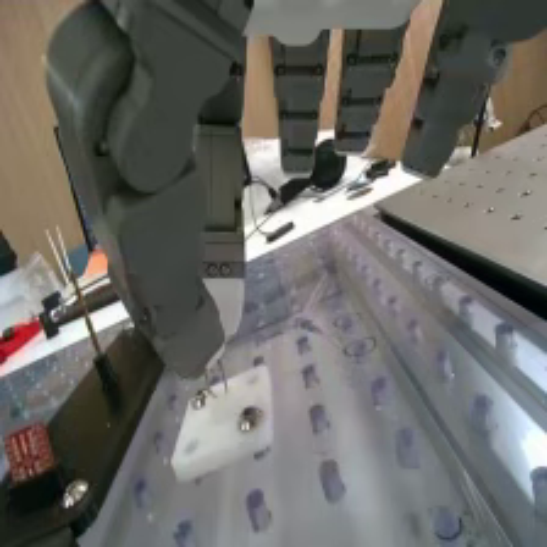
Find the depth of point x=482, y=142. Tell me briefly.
That's 261 cm.
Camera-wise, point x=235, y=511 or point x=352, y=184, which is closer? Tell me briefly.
Point x=235, y=511 is in front.
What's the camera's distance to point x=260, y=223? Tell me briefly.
Close to 91 cm.
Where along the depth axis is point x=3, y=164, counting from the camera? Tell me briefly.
Close to 261 cm.
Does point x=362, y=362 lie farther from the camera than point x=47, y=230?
No.
